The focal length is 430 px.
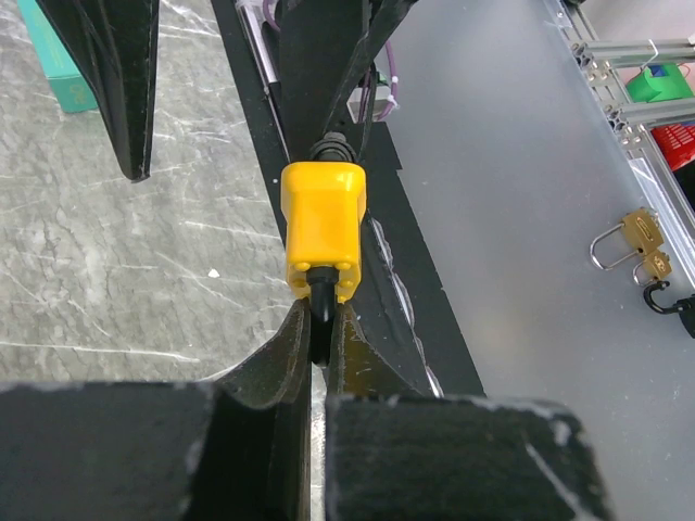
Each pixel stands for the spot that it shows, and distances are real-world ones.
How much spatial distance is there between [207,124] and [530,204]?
40.0 centimetres

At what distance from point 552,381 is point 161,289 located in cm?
41.9

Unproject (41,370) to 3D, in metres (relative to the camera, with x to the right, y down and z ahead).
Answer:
(-0.244, 0.086, 0.338)

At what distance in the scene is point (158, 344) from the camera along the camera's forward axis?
36.9cm

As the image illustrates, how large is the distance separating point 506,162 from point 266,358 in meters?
0.534

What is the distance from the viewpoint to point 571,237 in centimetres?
54.6

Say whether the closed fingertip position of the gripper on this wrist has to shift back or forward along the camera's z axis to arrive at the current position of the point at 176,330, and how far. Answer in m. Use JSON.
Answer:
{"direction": "forward", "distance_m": 0.227}

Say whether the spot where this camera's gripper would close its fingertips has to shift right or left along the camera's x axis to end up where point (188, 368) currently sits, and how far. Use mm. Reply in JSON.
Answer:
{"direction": "left", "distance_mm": 132}

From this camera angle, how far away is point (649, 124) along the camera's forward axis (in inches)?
25.80

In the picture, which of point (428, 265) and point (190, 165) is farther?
point (428, 265)

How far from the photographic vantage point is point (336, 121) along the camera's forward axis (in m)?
0.171

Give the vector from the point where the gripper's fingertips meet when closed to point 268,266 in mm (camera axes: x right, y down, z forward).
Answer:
(-70, -14, 270)

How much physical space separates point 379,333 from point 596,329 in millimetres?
282

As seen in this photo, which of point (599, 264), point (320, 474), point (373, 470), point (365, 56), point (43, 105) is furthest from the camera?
point (599, 264)

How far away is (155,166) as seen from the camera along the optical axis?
0.418 metres

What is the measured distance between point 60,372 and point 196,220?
171mm

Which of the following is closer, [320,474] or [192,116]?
[320,474]

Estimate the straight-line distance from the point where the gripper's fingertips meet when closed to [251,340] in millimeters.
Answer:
262

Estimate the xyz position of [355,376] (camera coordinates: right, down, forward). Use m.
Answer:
(0.002, 0.022, 0.085)

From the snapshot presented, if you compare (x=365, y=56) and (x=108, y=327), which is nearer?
(x=365, y=56)

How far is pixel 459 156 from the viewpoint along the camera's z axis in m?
0.531

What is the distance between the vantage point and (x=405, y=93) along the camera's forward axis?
21.15 inches

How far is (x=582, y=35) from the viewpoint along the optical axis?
697 millimetres

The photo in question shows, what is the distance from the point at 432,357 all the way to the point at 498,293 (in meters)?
0.117

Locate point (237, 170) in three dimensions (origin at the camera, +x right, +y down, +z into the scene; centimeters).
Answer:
(-11.3, -9.6, 44.2)

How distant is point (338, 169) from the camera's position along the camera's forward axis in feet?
0.451

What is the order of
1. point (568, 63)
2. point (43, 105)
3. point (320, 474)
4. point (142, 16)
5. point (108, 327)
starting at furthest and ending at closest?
point (568, 63) > point (43, 105) > point (108, 327) > point (142, 16) > point (320, 474)
